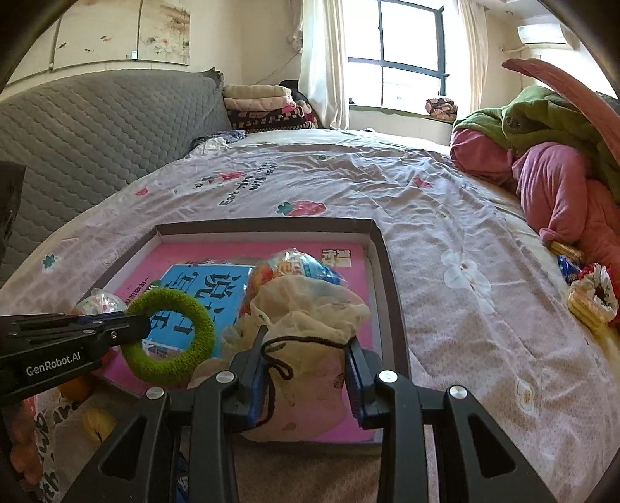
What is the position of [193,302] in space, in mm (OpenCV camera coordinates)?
(-84, 23, 158)

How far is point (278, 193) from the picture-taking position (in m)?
0.41

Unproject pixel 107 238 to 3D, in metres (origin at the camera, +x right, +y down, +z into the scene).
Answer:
(-0.362, -0.059, 0.313)

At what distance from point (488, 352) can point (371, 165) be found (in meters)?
0.52

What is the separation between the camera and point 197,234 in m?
0.29

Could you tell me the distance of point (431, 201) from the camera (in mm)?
373

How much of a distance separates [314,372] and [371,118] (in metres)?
2.83

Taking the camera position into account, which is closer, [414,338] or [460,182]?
[414,338]

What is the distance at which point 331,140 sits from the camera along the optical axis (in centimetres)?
101.0

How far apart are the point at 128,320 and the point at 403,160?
28.17 inches

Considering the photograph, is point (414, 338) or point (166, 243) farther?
point (166, 243)

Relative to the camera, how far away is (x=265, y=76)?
191.7 centimetres

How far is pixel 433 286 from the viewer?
8.28 inches

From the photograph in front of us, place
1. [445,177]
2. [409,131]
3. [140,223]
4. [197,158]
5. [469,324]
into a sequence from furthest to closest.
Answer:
[409,131]
[197,158]
[445,177]
[140,223]
[469,324]

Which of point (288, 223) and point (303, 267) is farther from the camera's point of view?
point (288, 223)

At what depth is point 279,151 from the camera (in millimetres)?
707

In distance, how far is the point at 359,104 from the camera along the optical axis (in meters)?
2.16

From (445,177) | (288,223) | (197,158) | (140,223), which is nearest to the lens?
(288,223)

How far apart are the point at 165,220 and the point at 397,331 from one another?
1.287 ft

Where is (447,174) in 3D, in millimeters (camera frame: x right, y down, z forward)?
(345, -239, 479)

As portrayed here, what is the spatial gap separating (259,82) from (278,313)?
9.314 ft

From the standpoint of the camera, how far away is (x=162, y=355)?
15.5cm

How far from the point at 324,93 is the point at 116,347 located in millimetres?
2592
